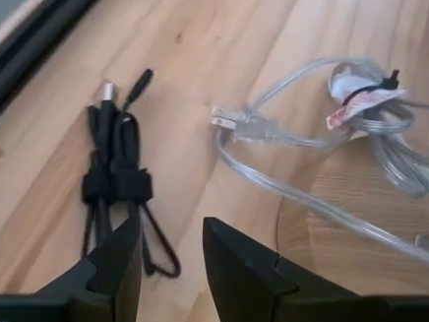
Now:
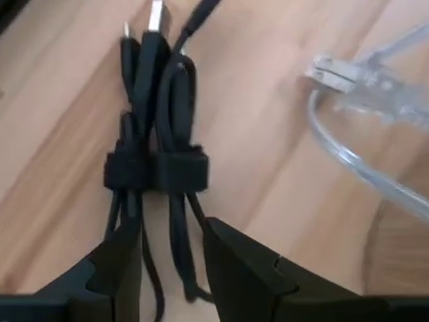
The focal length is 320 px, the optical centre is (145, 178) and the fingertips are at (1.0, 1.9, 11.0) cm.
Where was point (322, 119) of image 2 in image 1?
[227, 149]
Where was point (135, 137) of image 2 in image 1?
[100, 165]
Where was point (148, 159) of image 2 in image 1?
[110, 180]
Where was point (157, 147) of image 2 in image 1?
[116, 169]
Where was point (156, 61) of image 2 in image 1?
[111, 117]
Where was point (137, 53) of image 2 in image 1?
[98, 114]
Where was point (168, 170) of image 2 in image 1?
[126, 183]
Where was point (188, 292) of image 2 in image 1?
[147, 269]
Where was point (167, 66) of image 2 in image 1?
[117, 120]
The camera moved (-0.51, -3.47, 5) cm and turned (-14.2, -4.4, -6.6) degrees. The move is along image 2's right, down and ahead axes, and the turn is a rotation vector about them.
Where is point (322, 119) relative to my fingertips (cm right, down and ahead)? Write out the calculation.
Same point in image 1: (227, 149)
Lens distortion: small
With the camera's turn undone = (227, 149) rotated by (14.2, 4.4, 6.6) degrees = (267, 76)
Disparity in x = 267 - 322 = -55 px
Pixels from centre = 267 - 145 = 122 px
Depth = (focal length × move right - pixels from centre × move ahead) / disparity = (320 × (-0.51) - 122 × 5) / (-55) = (-163.2 - 610) / (-55) = -773.2 / (-55) = 14.1 cm
Right of the camera = (x - centre x) × depth / focal length = (322 - 145) × 14.1 / 320 = 7.8 cm
Down from the camera = (y - centre y) × depth / focal length = (119 - 178) × 14.1 / 320 = -2.6 cm
From the fingertips = (right, down, depth) - fingertips = (7.8, -2.6, 14.1) - (1.0, 1.9, 11.0) = (6.8, -4.5, 3.1) cm
If I closed now, would that point be between the fingertips? no
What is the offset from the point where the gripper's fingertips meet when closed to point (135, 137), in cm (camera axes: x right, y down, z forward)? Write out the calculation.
Same point in image 1: (100, 165)
Lens distortion: small
With the camera's turn undone = (100, 165) rotated by (14.2, 4.4, 6.6) degrees = (130, 80)
Disparity in y = 80 - 137 = -57 px
Pixels from centre = 80 - 178 = -98 px
Depth = (focal length × move down - pixels from centre × move ahead) / disparity = (320 × (-3.47) - (-98) × 5) / (-57) = (-1110.4 - (-490)) / (-57) = -620.4 / (-57) = 10.9 cm
Right of the camera = (x - centre x) × depth / focal length = (135 - 145) × 10.9 / 320 = -0.3 cm
Down from the camera = (y - centre y) × depth / focal length = (137 - 178) × 10.9 / 320 = -1.4 cm
From the fingertips = (right, down, depth) - fingertips = (-0.3, -1.4, 10.9) - (1.0, 1.9, 11.0) = (-1.3, -3.3, -0.1) cm
If I closed now, would that point be between the fingertips? no
